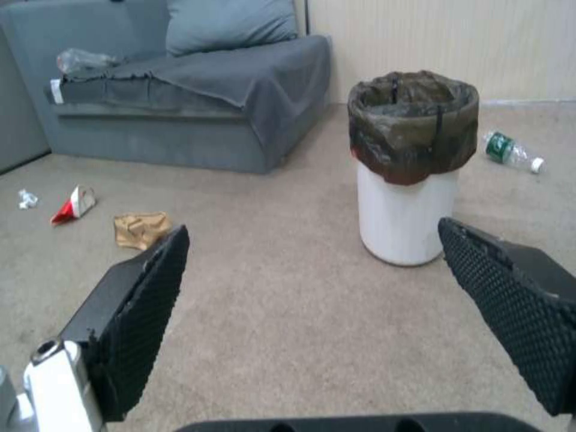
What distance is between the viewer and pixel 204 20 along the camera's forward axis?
4.780ft

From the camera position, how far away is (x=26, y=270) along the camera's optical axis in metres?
0.794

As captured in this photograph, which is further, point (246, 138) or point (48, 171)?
point (48, 171)

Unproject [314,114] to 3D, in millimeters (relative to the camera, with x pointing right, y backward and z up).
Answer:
(128, -1432, 386)

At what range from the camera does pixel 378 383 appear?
447mm

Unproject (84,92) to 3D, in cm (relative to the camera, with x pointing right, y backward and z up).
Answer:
(-96.1, -136.6, 45.5)

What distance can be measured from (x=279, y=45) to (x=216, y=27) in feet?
1.149

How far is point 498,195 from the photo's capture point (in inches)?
31.98

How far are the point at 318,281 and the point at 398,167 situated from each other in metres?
0.242

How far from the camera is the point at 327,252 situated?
2.338 ft

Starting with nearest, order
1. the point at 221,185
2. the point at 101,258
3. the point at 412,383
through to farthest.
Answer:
the point at 412,383 < the point at 101,258 < the point at 221,185

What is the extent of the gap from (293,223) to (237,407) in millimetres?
444

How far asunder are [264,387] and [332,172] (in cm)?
71.1

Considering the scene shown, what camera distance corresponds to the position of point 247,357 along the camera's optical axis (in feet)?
1.675

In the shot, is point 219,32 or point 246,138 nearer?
point 246,138

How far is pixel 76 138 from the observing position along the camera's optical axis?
1.543 m

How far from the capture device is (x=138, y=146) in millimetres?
1367
